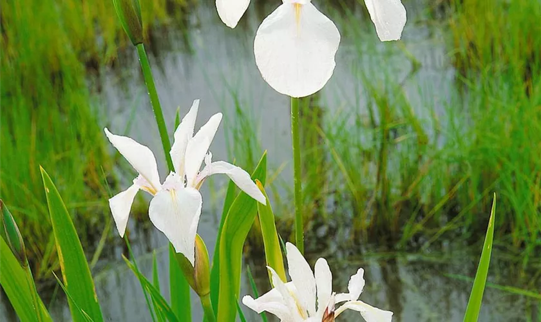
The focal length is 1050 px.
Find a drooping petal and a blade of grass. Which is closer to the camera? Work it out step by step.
Drooping petal: at (178, 217), depth ≈ 65.2 cm
Blade of grass: at (270, 236), depth ≈ 79.6 cm
Comparison: 65.2 < 79.6
Closer: drooping petal
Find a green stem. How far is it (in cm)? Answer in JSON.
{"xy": [297, 174], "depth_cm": 72.3}
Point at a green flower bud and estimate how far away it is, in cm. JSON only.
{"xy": [199, 270], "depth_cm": 73.4}
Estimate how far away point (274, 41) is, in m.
0.639
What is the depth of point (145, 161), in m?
0.718
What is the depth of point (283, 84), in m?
0.633
